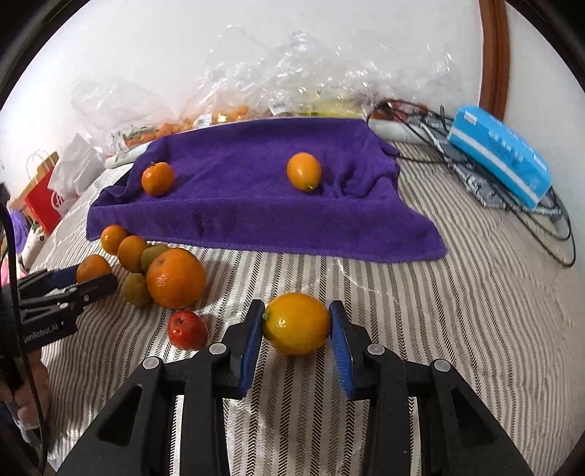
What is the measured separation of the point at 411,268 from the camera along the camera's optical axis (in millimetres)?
146

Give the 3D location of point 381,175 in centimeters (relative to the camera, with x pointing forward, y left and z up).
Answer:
(16.0, -6.6, 5.7)

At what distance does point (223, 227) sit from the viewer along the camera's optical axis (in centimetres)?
16.2

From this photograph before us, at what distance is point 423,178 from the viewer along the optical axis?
0.735 ft

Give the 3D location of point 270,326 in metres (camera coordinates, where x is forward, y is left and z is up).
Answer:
(0.100, 0.012, -0.036)

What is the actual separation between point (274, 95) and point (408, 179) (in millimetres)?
282

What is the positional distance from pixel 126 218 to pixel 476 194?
1.245 feet

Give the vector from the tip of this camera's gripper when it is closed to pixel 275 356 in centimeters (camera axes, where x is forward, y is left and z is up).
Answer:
(-1.5, 1.3, -2.2)

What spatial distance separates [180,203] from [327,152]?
0.605ft

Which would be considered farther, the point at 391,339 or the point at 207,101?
the point at 207,101

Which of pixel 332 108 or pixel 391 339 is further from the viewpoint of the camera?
pixel 332 108

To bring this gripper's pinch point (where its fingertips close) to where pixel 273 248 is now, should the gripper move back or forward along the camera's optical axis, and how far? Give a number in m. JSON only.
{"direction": "forward", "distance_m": 0.036}

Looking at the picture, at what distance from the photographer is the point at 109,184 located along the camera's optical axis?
12.77 inches

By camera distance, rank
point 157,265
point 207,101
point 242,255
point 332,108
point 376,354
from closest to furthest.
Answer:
point 376,354 → point 157,265 → point 242,255 → point 332,108 → point 207,101

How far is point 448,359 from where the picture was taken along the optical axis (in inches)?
3.87

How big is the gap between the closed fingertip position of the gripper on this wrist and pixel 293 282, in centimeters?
2.4

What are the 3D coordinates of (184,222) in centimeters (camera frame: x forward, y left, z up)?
(16.7, 9.2, 2.2)

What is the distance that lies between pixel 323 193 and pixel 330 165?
5.8 cm

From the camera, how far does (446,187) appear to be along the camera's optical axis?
0.694 ft

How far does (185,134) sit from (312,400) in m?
0.395

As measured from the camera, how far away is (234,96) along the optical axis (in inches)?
14.16

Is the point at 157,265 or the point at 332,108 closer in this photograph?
the point at 157,265

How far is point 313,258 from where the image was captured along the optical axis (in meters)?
0.160

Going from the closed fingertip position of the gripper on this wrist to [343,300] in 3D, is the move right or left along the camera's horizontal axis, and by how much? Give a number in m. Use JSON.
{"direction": "right", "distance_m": 0.028}

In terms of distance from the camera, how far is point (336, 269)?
0.500 ft

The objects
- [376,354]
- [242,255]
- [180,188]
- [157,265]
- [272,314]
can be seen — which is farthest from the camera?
[180,188]

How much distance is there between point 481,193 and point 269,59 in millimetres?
422
